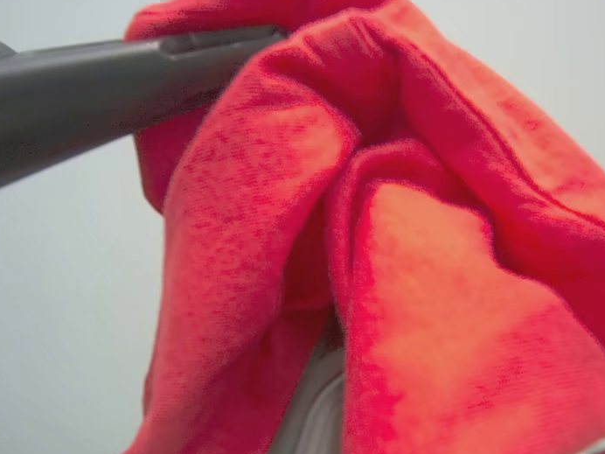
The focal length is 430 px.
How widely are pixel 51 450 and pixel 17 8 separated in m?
0.556

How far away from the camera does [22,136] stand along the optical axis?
0.103 meters

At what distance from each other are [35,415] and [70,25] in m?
0.502

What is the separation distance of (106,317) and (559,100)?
692 mm

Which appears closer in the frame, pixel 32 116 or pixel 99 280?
pixel 32 116

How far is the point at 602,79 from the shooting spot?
500 mm

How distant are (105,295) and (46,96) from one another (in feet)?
1.981

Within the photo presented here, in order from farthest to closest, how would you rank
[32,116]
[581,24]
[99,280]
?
[99,280], [581,24], [32,116]

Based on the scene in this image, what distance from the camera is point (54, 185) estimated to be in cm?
59.4

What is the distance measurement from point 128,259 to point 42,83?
2.005 ft

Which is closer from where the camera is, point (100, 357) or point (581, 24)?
point (581, 24)

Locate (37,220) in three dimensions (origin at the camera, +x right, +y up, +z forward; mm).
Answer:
(-329, 7, 577)

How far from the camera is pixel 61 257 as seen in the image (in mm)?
600

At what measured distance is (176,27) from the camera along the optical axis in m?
0.114

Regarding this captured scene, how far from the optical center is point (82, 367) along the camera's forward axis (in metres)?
0.621

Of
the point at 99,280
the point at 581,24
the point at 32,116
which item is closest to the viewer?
the point at 32,116

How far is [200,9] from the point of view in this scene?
11.2 cm

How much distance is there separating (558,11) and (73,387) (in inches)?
31.62

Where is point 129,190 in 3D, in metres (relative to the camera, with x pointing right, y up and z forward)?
(-0.252, 0.053, 0.674)

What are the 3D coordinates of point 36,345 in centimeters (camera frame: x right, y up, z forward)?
(-33.7, -15.2, 57.5)

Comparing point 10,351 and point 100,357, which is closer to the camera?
point 10,351

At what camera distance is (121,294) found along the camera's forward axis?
66.8 cm

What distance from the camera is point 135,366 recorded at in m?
0.685
